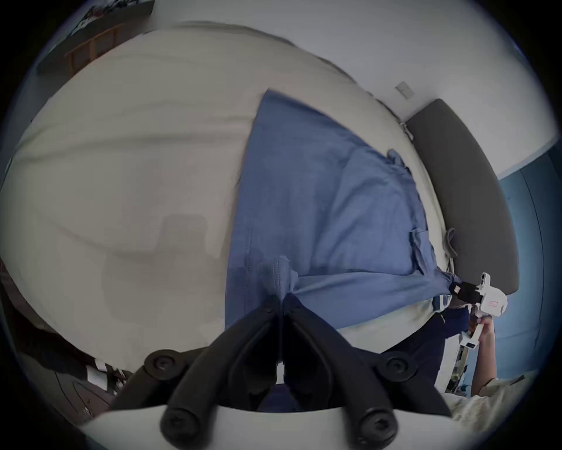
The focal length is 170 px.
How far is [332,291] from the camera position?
20.9cm

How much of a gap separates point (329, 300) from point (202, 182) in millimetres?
222

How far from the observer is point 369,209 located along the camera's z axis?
0.30 m

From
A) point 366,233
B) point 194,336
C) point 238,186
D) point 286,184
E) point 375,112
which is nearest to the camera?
point 194,336

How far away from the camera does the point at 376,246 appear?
28.0 centimetres

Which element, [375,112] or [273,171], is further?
[375,112]

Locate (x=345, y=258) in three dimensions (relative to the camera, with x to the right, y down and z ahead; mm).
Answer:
(97, 50, 237)

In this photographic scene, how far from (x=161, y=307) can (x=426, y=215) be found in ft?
2.73

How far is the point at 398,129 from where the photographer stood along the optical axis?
0.82 m

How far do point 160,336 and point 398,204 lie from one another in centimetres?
53.9

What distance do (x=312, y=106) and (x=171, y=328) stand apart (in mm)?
505

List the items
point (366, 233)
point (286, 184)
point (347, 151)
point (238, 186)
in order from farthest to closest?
point (347, 151), point (366, 233), point (286, 184), point (238, 186)

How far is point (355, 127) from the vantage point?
43.4 cm

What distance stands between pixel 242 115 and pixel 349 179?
232 mm

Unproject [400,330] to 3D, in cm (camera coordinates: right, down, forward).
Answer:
(27.2, 23.9, 26.5)

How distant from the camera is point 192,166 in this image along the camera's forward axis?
0.589 ft

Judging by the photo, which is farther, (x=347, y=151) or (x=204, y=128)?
(x=347, y=151)

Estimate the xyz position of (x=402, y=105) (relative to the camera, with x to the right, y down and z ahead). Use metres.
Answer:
(1.031, -1.016, 0.912)

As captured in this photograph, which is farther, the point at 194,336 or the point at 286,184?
the point at 286,184

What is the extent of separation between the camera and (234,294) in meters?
0.16

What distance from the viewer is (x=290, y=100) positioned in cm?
31.4

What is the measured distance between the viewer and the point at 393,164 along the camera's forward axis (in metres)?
0.45

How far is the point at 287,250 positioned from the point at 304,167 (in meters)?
0.14
